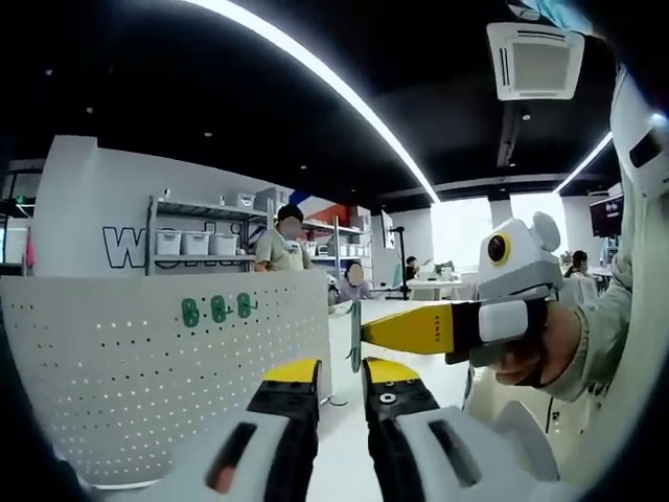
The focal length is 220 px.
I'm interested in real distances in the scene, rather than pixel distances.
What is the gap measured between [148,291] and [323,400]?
0.501m

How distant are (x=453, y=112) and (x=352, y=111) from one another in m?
1.329

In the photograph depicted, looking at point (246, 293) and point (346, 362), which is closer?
point (246, 293)

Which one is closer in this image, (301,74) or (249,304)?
(249,304)

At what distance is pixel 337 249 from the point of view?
3.579 m

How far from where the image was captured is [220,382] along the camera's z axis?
290 mm

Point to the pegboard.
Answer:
(157, 387)

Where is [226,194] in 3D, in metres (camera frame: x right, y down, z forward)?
(-1.616, -0.894, 2.832)

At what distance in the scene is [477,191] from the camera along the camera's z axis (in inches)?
190.92

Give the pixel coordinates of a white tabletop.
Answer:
[345, 439]

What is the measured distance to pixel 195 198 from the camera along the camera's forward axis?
2424 mm

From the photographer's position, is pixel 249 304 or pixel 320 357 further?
pixel 320 357

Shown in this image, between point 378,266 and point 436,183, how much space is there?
8.534ft

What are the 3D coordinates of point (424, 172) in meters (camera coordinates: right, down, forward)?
(1.776, -1.712, 4.060)

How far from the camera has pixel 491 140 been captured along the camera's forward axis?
2640 mm

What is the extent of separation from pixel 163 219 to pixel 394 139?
2996 millimetres

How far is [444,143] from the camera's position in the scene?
116.84 inches

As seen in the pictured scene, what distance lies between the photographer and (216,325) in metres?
0.305

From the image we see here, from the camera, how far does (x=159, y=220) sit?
1962 mm
